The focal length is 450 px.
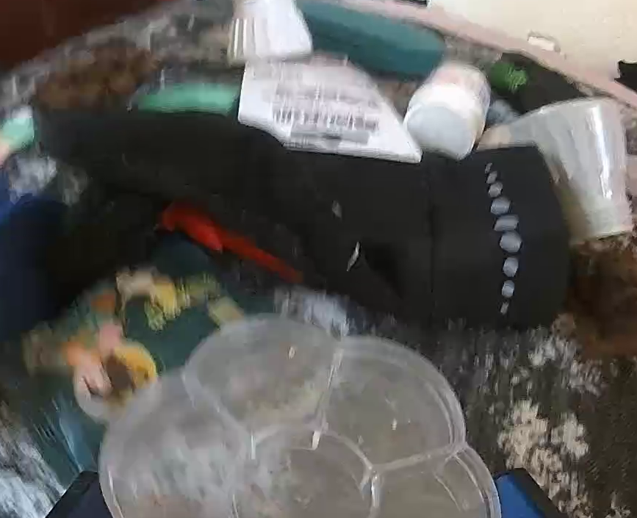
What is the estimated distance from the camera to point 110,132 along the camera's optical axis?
0.11m

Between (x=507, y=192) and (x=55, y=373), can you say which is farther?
(x=507, y=192)

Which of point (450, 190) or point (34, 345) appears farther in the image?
point (450, 190)

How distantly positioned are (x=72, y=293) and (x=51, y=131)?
0.05 meters

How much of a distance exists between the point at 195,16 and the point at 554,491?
1.667 feet

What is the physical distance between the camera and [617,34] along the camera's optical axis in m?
0.53

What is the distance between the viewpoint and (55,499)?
99mm

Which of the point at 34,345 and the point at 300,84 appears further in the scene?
the point at 300,84

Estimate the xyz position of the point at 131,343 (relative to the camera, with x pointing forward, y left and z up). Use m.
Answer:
(0.127, 0.057, -0.024)

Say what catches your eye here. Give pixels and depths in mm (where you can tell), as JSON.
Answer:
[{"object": "black glove", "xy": [315, 201], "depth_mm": 140}, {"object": "clear flower-shaped compartment box", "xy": [300, 510]}]

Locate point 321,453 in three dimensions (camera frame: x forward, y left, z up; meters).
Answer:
(0.094, -0.001, -0.043)

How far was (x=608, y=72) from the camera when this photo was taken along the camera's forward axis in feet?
1.87

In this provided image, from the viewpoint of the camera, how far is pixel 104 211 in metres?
0.13

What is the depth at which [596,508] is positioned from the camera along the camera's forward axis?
0.11 meters

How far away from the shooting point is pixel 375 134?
0.21 metres

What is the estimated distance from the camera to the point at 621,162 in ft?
0.57

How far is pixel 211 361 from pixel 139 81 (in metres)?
0.24

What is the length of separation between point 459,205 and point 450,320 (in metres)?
0.04
